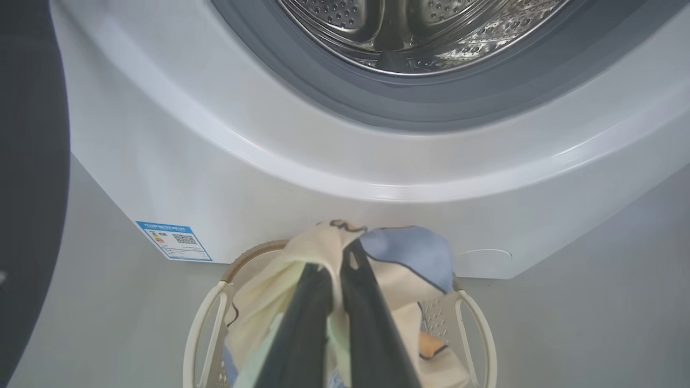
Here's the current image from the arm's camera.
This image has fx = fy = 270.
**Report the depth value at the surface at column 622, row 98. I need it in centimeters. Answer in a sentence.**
From where the picture was taken, the surface at column 622, row 98 is about 19.8 cm away.

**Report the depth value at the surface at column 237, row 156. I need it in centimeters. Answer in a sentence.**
From where the picture was taken, the surface at column 237, row 156 is about 22.6 cm away.

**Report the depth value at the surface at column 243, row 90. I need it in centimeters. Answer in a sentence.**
From where the picture was taken, the surface at column 243, row 90 is about 19.7 cm away.

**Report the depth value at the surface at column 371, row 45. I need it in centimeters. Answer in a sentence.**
From where the picture was taken, the surface at column 371, row 45 is about 47.3 cm away.

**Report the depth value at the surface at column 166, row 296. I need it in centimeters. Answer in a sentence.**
From where the picture was taken, the surface at column 166, row 296 is about 39.3 cm away.

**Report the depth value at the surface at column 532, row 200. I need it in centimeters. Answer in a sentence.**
From where the picture was taken, the surface at column 532, row 200 is about 27.5 cm away.

